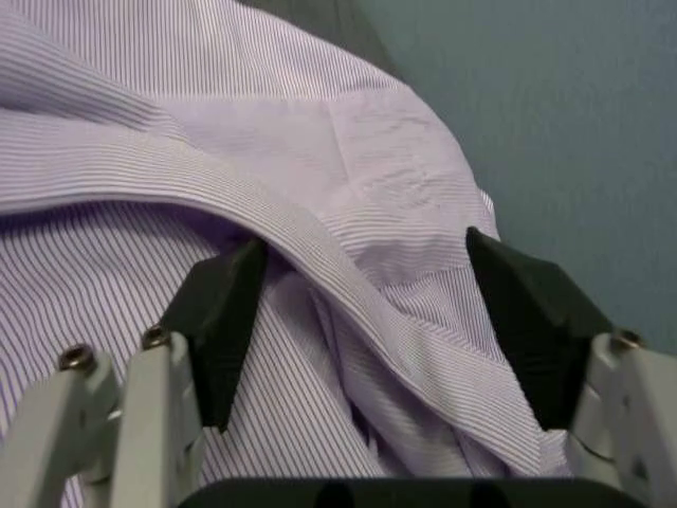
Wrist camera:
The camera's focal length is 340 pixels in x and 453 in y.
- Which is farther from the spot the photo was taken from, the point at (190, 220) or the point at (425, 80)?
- the point at (425, 80)
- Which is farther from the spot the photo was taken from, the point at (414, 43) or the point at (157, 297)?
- the point at (414, 43)
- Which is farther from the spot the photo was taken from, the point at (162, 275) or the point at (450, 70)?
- the point at (450, 70)
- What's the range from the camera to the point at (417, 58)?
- ~0.462m
